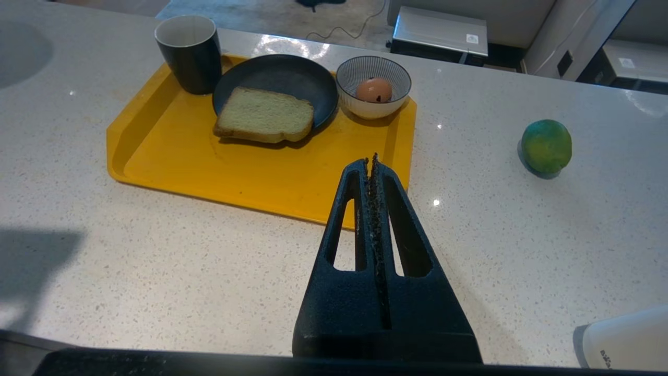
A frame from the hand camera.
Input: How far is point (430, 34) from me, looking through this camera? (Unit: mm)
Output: It's about 1698 mm away.
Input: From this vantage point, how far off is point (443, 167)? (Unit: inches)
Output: Close to 19.3 in.
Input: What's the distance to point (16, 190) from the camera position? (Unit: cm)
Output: Estimated at 44.1 cm.
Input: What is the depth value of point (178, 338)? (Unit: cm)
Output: Somewhere near 34.9 cm.
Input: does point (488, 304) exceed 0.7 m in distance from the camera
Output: No.
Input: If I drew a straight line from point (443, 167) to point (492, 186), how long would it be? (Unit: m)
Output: The distance is about 0.073 m.
